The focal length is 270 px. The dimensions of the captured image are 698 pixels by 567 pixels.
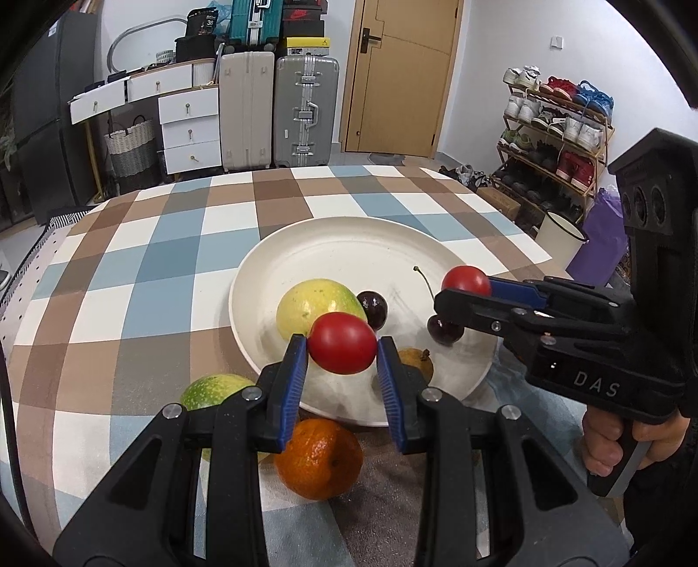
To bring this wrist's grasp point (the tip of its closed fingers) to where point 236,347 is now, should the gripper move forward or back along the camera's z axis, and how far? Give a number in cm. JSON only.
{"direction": "forward", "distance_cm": 4.0}

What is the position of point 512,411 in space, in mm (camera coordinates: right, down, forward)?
(54, 44, 64)

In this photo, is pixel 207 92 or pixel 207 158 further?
pixel 207 158

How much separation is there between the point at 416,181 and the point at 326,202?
0.19m

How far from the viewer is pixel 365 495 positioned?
107mm

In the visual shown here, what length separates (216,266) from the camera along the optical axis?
229 millimetres

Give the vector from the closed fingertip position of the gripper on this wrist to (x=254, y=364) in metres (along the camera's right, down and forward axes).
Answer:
(-0.046, 0.014, 0.002)

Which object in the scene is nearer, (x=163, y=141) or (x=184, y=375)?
(x=184, y=375)

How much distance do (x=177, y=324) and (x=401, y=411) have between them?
17.6cm

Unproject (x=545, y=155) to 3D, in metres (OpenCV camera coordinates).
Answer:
(1.137, -0.660, 1.072)

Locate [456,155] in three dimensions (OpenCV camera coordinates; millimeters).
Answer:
(1018, -1043, 2058)

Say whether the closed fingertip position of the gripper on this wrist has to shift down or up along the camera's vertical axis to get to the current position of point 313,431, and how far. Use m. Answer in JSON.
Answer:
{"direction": "down", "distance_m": 0.036}

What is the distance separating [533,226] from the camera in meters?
1.22

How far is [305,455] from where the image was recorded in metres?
0.09

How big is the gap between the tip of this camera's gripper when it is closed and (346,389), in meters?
0.04

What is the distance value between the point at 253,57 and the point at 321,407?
1.53 m

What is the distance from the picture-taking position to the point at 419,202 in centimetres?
37.3

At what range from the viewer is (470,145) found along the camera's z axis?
187.9cm

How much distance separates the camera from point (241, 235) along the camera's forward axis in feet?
0.88

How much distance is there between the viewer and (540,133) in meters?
1.11

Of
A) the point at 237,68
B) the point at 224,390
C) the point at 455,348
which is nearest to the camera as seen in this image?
the point at 224,390

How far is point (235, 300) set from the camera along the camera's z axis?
0.17 metres

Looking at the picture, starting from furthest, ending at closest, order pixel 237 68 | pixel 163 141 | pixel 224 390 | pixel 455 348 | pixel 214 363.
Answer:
1. pixel 163 141
2. pixel 237 68
3. pixel 455 348
4. pixel 214 363
5. pixel 224 390

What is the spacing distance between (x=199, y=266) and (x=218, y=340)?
0.291ft

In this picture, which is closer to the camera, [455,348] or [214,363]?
[214,363]

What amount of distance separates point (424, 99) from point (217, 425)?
2.47m

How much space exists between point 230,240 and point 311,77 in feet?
4.41
